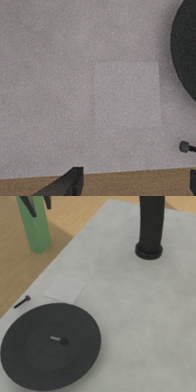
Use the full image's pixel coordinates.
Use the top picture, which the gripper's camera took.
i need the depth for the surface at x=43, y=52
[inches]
12.4 in.
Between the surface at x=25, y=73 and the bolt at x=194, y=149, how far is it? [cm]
25.1 cm.
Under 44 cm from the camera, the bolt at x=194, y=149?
Yes.
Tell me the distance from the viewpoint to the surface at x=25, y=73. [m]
0.314 m.
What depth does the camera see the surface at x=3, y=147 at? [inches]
12.2 in.
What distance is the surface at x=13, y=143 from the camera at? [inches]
12.2 in.
